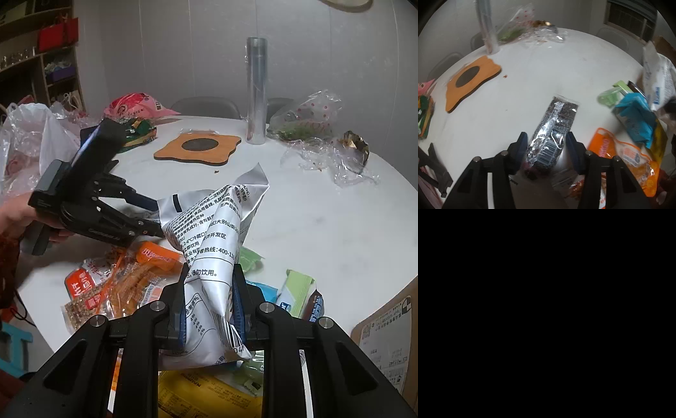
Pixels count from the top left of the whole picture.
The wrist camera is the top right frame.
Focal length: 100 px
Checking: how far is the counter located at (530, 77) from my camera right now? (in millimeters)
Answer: 197mm
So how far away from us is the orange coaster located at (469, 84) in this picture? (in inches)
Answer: 7in
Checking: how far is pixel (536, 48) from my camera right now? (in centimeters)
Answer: 29cm
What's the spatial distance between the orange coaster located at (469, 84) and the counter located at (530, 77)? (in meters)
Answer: 0.16m
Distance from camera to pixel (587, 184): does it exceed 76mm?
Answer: no
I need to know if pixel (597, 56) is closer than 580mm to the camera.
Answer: yes
